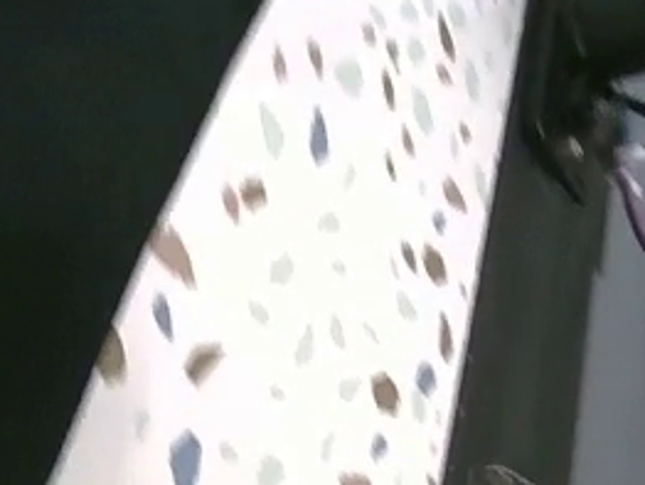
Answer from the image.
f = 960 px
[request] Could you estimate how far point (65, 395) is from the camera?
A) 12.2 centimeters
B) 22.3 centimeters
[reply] B
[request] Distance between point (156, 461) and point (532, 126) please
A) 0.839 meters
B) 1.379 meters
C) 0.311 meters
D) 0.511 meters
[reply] C
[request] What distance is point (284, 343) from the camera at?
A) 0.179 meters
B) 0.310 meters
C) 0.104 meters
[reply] B
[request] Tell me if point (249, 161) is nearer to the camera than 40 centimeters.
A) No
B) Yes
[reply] B
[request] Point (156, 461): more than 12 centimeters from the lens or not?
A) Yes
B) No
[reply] A
